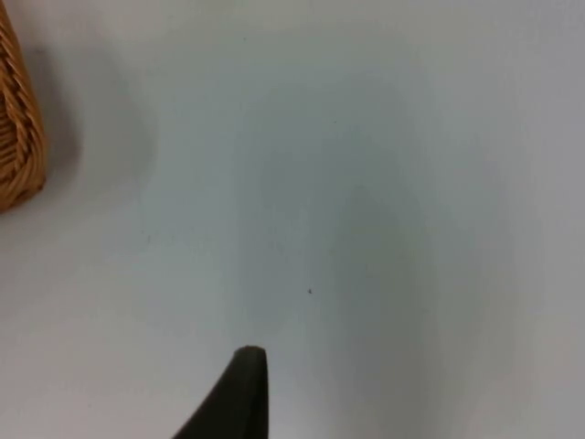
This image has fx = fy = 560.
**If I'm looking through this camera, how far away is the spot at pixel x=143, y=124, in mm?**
I'd say 395mm.

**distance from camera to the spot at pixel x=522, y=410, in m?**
Its depth is about 0.333m.

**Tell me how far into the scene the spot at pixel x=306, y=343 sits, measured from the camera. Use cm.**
Around 34.8cm.

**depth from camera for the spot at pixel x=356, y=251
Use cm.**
The depth is 36.4cm.

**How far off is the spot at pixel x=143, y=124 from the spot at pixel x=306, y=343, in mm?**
About 190mm.

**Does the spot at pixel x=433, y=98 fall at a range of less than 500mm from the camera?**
yes

